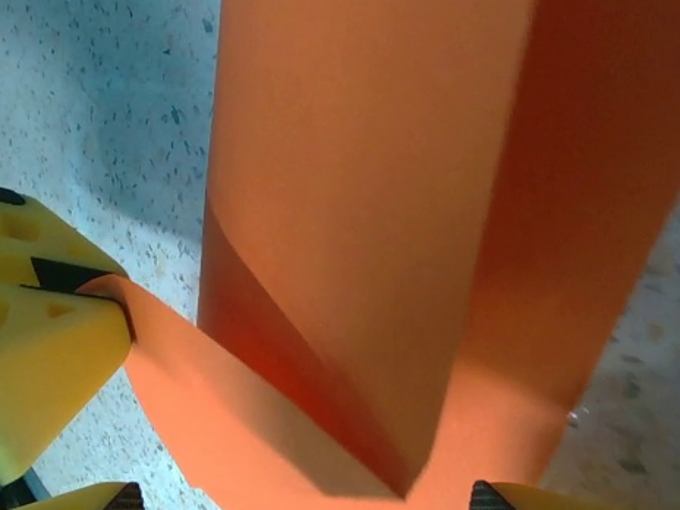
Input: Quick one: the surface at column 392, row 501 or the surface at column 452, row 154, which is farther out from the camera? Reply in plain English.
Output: The surface at column 392, row 501, it's more distant.
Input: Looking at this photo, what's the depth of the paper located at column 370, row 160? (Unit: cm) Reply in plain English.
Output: Around 10.5 cm.
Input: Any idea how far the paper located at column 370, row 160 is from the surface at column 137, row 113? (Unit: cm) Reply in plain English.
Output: Around 9.4 cm, point to point.
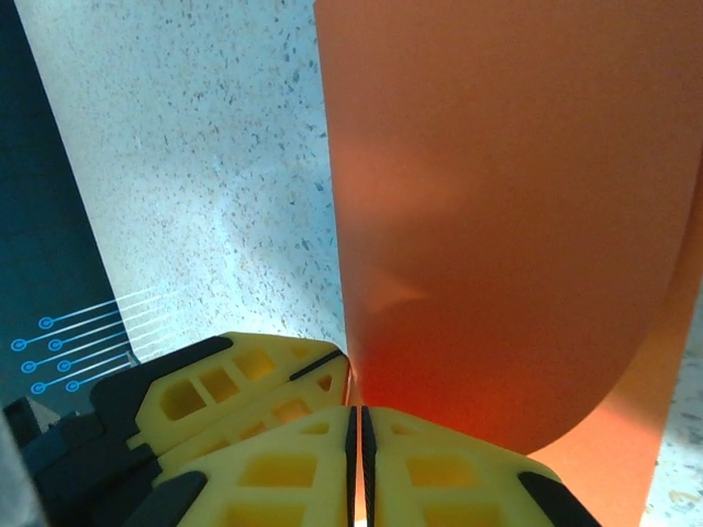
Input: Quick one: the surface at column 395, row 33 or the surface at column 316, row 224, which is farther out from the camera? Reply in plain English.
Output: The surface at column 316, row 224, it's more distant.
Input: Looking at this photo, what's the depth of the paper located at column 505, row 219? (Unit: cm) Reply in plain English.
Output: Around 9.2 cm.
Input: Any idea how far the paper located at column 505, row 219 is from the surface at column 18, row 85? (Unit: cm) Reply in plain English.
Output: Around 69.1 cm, point to point.
